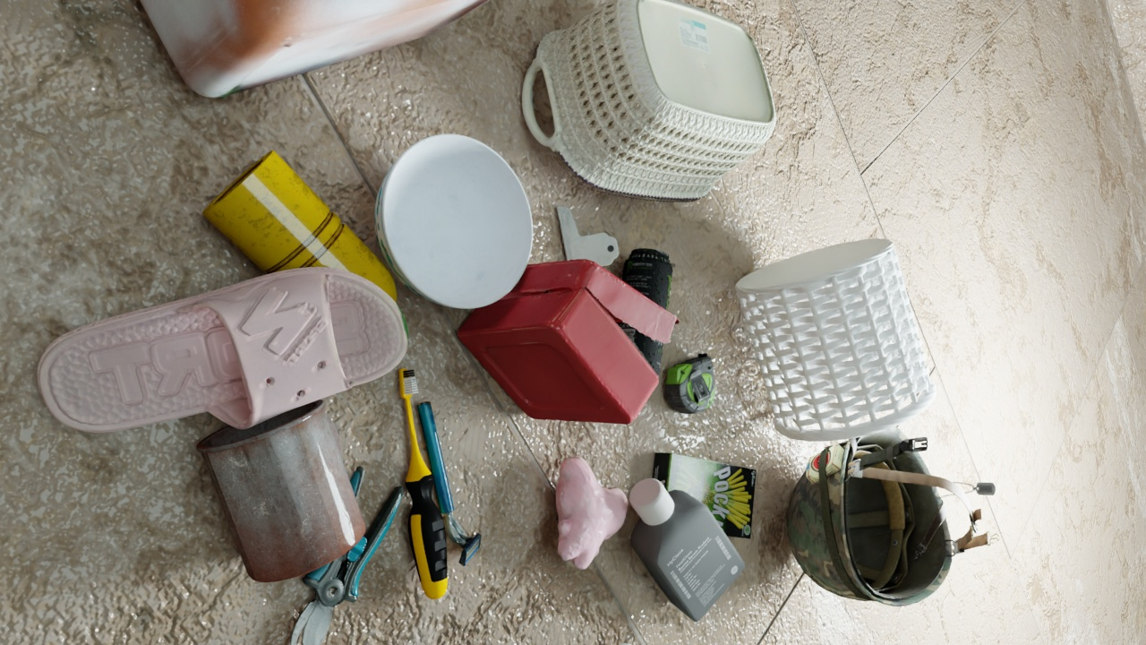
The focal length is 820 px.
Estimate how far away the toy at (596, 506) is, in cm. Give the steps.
Opposite edges: (582, 458), (582, 569)
Physical size across the view ~ 10.7 cm
Size in pixels = 569 - 458 = 111 px
Depth = focal length * physical size / size in pixels = 820 * 10.7 / 111 = 79.0 cm
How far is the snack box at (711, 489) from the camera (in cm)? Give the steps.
Opposite edges: (652, 473), (754, 493)
Physical size across the view ~ 11.8 cm
Size in pixels = sqrt((754 - 652)**2 + (493 - 473)**2) = 104 px
Depth = focal length * physical size / size in pixels = 820 * 11.8 / 104 = 93.0 cm
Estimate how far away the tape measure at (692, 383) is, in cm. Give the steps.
Opposite edges: (689, 358), (689, 414)
Physical size across the view ~ 6.3 cm
Size in pixels = 414 - 358 = 56 px
Depth = focal length * physical size / size in pixels = 820 * 6.3 / 56 = 92.2 cm
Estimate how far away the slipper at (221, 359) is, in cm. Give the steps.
Opposite edges: (48, 411), (401, 312)
Physical size across the view ~ 24.9 cm
Size in pixels = sqrt((401 - 48)**2 + (411 - 312)**2) = 367 px
Depth = focal length * physical size / size in pixels = 820 * 24.9 / 367 = 55.6 cm
